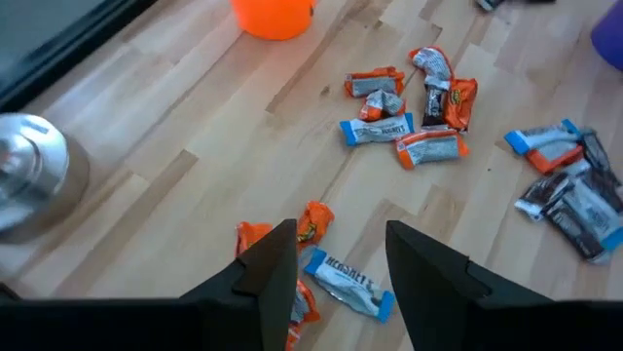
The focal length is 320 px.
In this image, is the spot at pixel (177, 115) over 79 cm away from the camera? No.
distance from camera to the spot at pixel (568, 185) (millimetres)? 358 mm.
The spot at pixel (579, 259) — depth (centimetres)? 34.6 cm.
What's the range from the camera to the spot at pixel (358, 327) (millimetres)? 305 mm.
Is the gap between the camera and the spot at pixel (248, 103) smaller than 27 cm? No.
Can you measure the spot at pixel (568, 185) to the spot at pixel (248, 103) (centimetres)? 38.8 cm.
